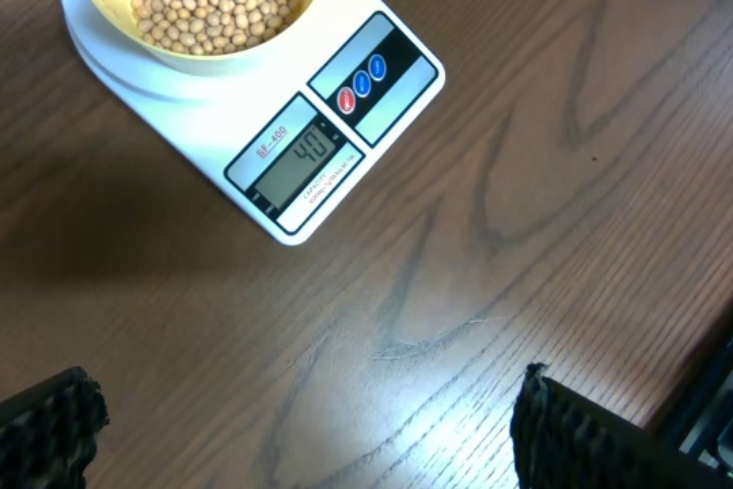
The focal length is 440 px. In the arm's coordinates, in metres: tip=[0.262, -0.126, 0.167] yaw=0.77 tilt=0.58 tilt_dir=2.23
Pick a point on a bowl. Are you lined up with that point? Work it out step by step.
Bowl: at (200, 33)
Going straight down, the gripper lands at: (288, 335)
Gap right in the image ~ -0.050 m
Gap up in the image ~ 0.157 m
Image right, in the arm's axes = (cos(yaw), sin(yaw)) = (cos(0.77), sin(0.77)) = (0.718, 0.696)
Image up, in the arm's axes = (-sin(yaw), cos(yaw)) = (-0.696, 0.718)
Move = gap right * image right + gap up * image up = -0.050 * (0.718, 0.696) + 0.157 * (-0.696, 0.718) = (-0.145, 0.078) m
Goal = tip + move = (0.262, -0.126) + (-0.145, 0.078) = (0.117, -0.048) m
Distance to move = sqrt((-0.145)**2 + 0.078**2) = 0.165 m
Lined up (within 0.02 m)? 0.165 >= 0.02, so no
